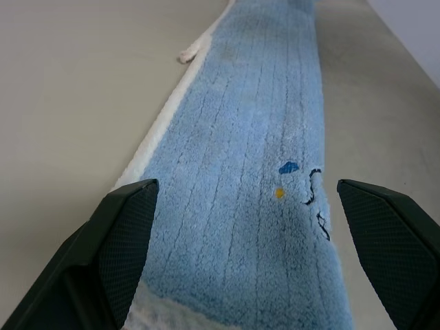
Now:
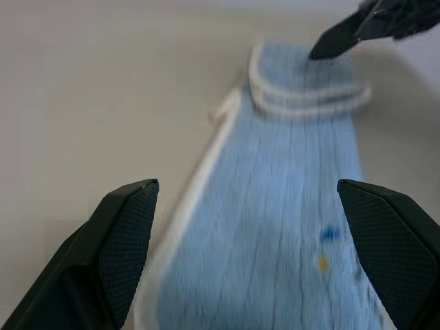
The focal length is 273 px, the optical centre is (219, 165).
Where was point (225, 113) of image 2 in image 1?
[194, 57]
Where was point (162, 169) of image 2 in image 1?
[126, 109]
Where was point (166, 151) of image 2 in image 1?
[130, 92]
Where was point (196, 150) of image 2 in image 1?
[163, 92]
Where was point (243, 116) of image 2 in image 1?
[212, 59]
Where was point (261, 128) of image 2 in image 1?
[231, 72]
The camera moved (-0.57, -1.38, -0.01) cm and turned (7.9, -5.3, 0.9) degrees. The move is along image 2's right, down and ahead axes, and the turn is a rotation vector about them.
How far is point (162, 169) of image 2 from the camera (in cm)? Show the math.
Match in image 1: (126, 109)
Lens distortion: small
Corrected for the turn = (126, 109) rotated by (-7.9, 5.3, -0.9) degrees = (154, 150)
Parallax in y = 150 − 169 = -19 px
Pixels from centre = 150 − 165 = -15 px
Depth = (focal length × move down − pixels from centre × move ahead) / parallax = (273 × (-1.38) − (-15) × (-0.01)) / (-19) = (-376.74 − 0.15) / (-19) = -376.89 / (-19) = 19.8 cm
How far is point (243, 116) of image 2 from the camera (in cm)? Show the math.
Match in image 1: (212, 59)
Lens distortion: small
Corrected for the turn = (212, 59) rotated by (-7.9, 5.3, -0.9) degrees = (236, 100)
Parallax in y = 100 − 116 = -16 px
Pixels from centre = 100 − 165 = -65 px
Depth = (focal length × move down − pixels from centre × move ahead) / parallax = (273 × (-1.38) − (-65) × (-0.01)) / (-16) = (-376.74 − 0.65) / (-16) = -377.39 / (-16) = 23.6 cm
